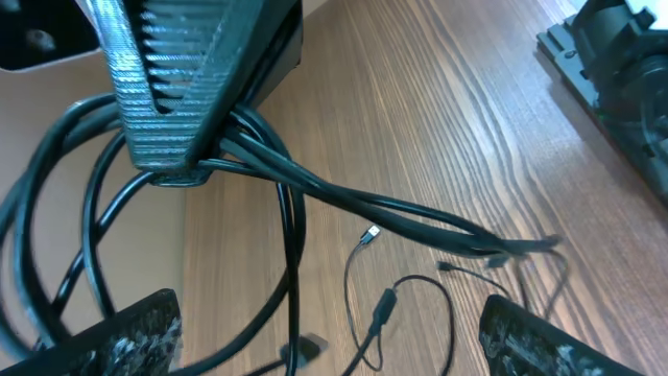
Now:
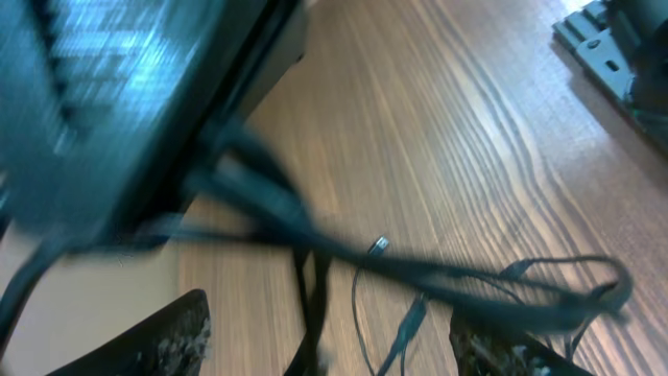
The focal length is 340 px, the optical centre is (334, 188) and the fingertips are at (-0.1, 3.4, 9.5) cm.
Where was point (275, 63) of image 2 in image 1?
[279, 69]
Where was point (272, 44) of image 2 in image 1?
[278, 56]
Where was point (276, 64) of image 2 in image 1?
[280, 69]
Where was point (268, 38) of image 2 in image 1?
[276, 52]
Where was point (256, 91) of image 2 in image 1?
[265, 89]
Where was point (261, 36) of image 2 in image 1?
[271, 51]
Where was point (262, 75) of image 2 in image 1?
[270, 77]
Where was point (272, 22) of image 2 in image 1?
[279, 42]
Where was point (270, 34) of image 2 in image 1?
[277, 50]
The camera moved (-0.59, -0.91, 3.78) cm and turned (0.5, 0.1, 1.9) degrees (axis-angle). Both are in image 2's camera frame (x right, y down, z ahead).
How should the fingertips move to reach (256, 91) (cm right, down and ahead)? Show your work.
Same point in image 1: (265, 89)
Lens distortion: small
Corrected for the turn = (265, 89) rotated by (-0.5, -0.1, -1.9) degrees = (261, 95)
Parallax in x = 261 - 256 = 5 px, too small to triangulate
Depth: about 8.0 cm
Right of the camera = (x - centre x) * depth / focal length = (256 - 334) * 8.0 / 340 = -1.8 cm
Down from the camera = (y - centre y) * depth / focal length = (91 - 188) * 8.0 / 340 = -2.3 cm
Offset = (right, down, depth) - fingertips = (-1.8, -2.3, 8.0) - (-0.1, 3.4, 9.5) = (-1.7, -5.7, -1.5) cm
Would closing now pinch that exact spot? no
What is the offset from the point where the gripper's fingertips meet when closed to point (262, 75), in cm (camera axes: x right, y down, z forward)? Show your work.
Same point in image 1: (270, 77)
Lens distortion: small
Corrected for the turn = (270, 77) rotated by (-0.5, -0.1, -1.9) degrees = (266, 82)
Parallax in y = 82 - 75 = 7 px, too small to triangulate
Depth: about 8.1 cm
Right of the camera = (x - centre x) * depth / focal length = (262 - 334) * 8.1 / 340 = -1.7 cm
Down from the camera = (y - centre y) * depth / focal length = (75 - 188) * 8.1 / 340 = -2.7 cm
Offset = (right, down, depth) - fingertips = (-1.7, -2.7, 8.1) - (-0.1, 3.4, 9.5) = (-1.6, -6.1, -1.4) cm
Would closing now pinch that exact spot? no
